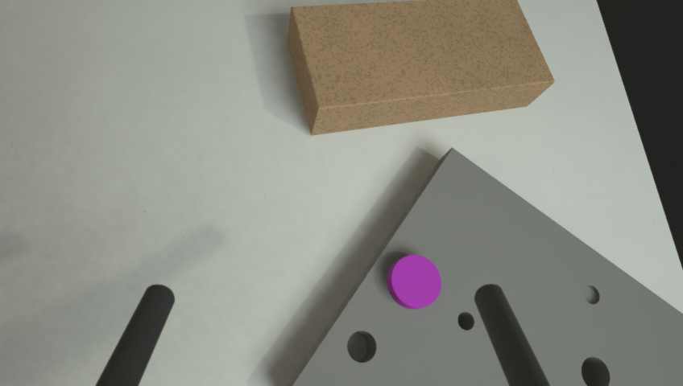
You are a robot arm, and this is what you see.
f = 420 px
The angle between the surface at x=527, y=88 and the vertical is 1 degree.
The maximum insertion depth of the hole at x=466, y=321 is 15 mm.
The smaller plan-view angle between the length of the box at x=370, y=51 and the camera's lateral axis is 14 degrees.
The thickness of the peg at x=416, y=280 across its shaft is 29 mm.
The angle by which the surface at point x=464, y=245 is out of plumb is 90 degrees.
